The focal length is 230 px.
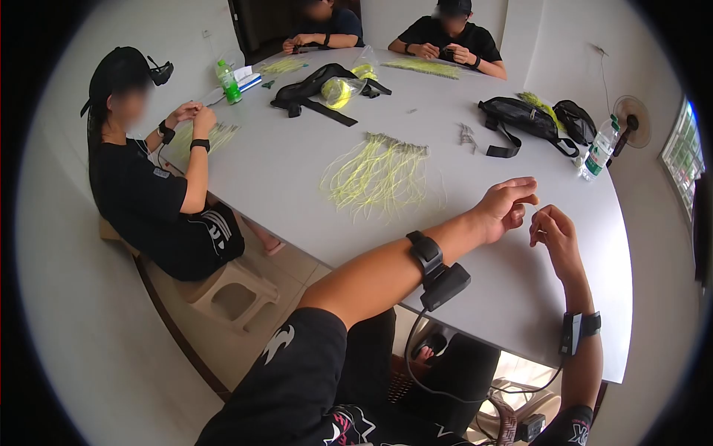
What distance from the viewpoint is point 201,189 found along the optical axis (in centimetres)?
44.5

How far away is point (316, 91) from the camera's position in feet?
2.118

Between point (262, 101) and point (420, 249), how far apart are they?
30.99 inches

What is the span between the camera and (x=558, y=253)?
261 mm

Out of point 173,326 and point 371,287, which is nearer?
point 371,287

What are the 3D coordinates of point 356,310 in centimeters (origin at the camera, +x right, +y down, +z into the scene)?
(-0.8, 9.7, 26.5)

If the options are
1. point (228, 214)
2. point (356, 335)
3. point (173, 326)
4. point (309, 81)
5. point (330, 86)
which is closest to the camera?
point (356, 335)

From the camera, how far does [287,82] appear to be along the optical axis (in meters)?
0.775

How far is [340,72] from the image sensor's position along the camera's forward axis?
0.644m

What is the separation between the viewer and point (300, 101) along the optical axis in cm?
63.2

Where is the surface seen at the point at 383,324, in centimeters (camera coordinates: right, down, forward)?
(4.1, 19.8, 44.6)

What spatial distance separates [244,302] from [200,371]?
54.2 centimetres

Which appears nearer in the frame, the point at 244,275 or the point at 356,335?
the point at 356,335

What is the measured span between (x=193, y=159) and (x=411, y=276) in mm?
566

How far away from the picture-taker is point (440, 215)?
39.2cm

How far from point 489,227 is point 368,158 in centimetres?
28.6

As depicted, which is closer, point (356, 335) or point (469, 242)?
point (469, 242)

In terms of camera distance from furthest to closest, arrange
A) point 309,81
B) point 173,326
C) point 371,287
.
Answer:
1. point 173,326
2. point 309,81
3. point 371,287

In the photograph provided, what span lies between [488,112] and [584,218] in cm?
47.0

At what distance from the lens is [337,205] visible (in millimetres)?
413

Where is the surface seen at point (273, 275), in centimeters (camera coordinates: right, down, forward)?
(-48.0, 24.4, 113.5)

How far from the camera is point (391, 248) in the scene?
29.1 cm

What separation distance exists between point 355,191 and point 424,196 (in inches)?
5.14
